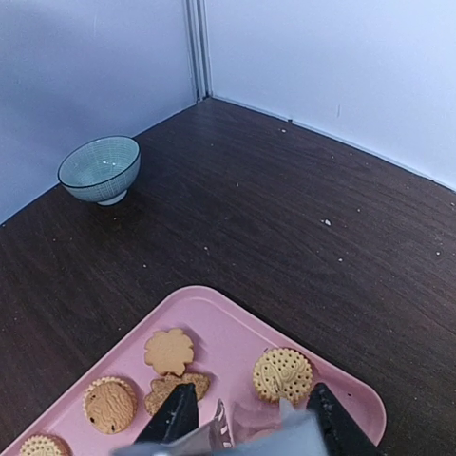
Q1. Robot self-check: advance 7.1 centimetres in gripper direction; still short of the tan swirl cookie at [168, 353]? Return a boolean.
A1. true

Q2. Report the horizontal and vertical correction that brings the gripper in line with the ruffled tan cookie at [109, 401]. In centimetres, please. Tell me briefly.
A2. The move is 10.8 centimetres left and 12.2 centimetres down.

Q3. How far left or right should I steer the arm to line up with the tan swirl cookie at [168, 353]? In centimetres, please. Tell me briefly.
A3. Close to 6.6 centimetres left.

Q4. Gripper-to-bowl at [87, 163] alignment offset, please. In centimetres, please. Answer in a sentence.
A4. Move 22.0 centimetres left and 0.3 centimetres up to align with the bowl.

Q5. What distance is the bowl from the camera at? In centimetres, please. Tell me briefly.
A5. It's about 40.3 centimetres away.

Q6. Approach-axis distance from fingertips to the ruffled tan cookie at [109, 401], please. In centimetres, please. Tell me briefly.
A6. Roughly 7.5 centimetres ahead of the tips.

